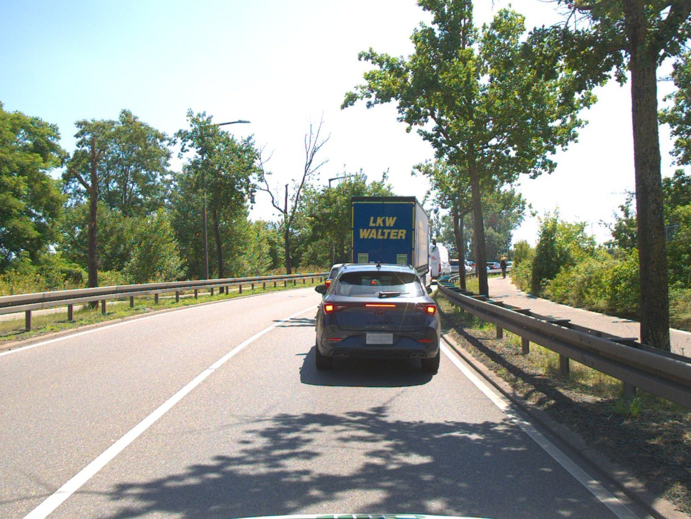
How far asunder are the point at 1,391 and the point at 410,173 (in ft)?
73.1

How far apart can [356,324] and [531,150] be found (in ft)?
39.3

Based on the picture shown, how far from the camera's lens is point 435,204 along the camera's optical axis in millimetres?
30467

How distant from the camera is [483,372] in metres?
9.62

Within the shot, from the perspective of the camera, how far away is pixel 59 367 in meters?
9.75

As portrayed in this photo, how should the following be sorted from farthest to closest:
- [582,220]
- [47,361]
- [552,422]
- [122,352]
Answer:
[582,220] > [122,352] > [47,361] > [552,422]

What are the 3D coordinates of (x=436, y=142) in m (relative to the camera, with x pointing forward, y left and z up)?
(19.66, -2.57, 3.12)

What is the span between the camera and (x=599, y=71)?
8291 millimetres

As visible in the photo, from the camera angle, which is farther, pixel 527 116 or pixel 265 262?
pixel 265 262

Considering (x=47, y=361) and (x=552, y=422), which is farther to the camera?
(x=47, y=361)

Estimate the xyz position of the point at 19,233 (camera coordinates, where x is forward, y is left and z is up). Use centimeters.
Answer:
(3287, 1549, 119)

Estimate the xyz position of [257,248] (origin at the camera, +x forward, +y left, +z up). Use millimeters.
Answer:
(53164, 6740, 797)

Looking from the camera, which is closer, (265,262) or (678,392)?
(678,392)

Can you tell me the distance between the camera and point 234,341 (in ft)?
42.8

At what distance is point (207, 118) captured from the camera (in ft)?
102

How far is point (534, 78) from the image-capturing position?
8177 mm

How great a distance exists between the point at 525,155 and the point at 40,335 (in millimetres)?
12932

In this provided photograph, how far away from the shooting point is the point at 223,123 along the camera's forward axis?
126 feet

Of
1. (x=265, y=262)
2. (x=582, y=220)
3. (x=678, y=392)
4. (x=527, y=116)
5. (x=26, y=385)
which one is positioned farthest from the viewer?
(x=265, y=262)

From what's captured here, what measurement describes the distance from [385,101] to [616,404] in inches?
579

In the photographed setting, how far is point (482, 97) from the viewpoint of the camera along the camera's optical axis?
1710 centimetres

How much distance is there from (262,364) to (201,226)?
34.5 metres

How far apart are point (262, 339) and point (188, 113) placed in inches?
803
